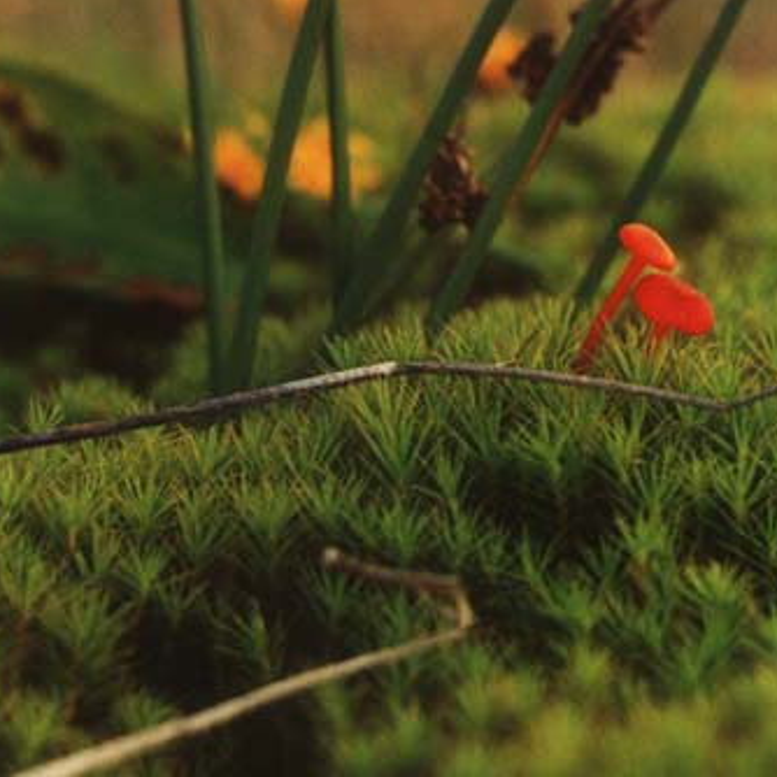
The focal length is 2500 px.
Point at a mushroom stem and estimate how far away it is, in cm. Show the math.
Pixel: (606, 312)
Endpoints: (575, 371), (638, 257)
Span in pixels = √((638 - 575)² + (371 - 257)²) = 130 px
True span ≈ 1.8 cm
Distance = focal length · true span / span in pixels = 2500 · 1.8 / 130 = 34.6 cm
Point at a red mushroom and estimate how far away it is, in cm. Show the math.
Pixel: (631, 273)
Endpoints: (575, 371), (654, 231)
Span in pixels = √((654 - 575)² + (371 - 231)²) = 161 px
True span ≈ 2.2 cm
Distance = focal length · true span / span in pixels = 2500 · 2.2 / 161 = 34.2 cm
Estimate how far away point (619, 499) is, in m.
0.315
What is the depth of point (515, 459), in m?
0.321
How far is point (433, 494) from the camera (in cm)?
31.7
